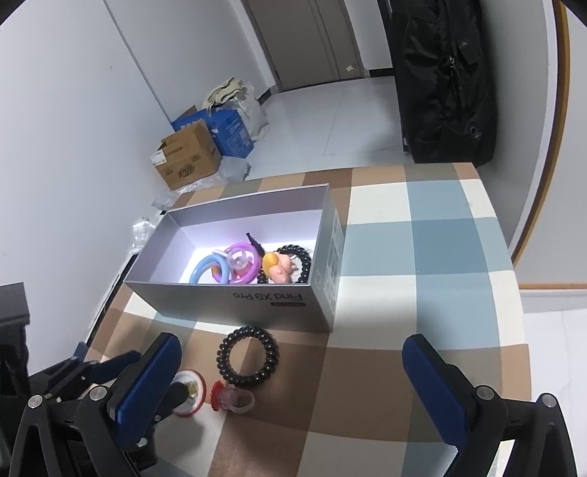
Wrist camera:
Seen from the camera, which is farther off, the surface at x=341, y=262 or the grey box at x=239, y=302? The surface at x=341, y=262.
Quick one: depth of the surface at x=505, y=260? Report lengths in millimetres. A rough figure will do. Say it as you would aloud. One hundred sixty-seven millimetres.
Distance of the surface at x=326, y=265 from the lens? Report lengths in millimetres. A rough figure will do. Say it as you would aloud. One hundred seventy-seven millimetres.
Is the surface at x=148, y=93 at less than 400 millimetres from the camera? No.
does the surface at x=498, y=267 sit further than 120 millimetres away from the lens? Yes.
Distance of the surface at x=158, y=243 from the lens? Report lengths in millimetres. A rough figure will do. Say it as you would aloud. Two hundred fifty-three millimetres.
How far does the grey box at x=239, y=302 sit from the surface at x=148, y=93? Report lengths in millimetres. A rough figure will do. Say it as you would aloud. One thousand three hundred eighty-eight millimetres.
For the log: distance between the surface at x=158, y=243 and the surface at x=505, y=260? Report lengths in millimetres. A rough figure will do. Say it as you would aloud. Three hundred twenty-eight millimetres.
